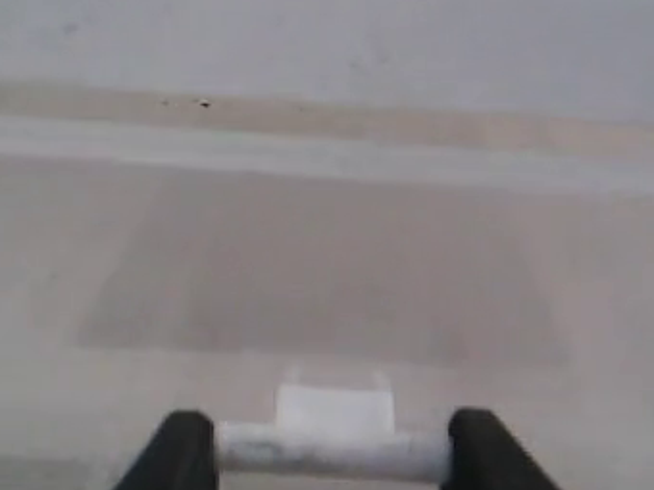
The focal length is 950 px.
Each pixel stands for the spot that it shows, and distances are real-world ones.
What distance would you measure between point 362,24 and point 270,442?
0.05 metres

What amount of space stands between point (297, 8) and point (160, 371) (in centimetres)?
8.0

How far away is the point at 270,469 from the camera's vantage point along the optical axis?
0.10 metres

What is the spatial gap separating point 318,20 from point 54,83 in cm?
3.5

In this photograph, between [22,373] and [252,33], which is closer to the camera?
[252,33]

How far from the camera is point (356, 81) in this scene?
0.390ft

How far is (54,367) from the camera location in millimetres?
168

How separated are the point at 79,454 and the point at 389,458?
8.3 cm

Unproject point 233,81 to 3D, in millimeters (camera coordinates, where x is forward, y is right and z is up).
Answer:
(120, -12, 21)

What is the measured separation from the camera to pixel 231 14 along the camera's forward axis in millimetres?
116

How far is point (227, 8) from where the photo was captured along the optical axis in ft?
0.38

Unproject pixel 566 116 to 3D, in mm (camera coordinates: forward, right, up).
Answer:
(119, 30, 16)

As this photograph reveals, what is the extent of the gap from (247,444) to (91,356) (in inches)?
2.80

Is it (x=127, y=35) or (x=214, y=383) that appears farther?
(x=214, y=383)

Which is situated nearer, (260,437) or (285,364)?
(260,437)

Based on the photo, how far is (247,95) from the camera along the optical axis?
0.394ft

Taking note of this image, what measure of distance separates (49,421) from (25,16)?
79 millimetres

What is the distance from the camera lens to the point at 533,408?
0.558 ft

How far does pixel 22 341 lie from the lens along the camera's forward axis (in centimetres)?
16.5

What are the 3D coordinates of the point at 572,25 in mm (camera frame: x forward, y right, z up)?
(115, 30, 27)

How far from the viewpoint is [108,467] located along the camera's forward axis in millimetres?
168
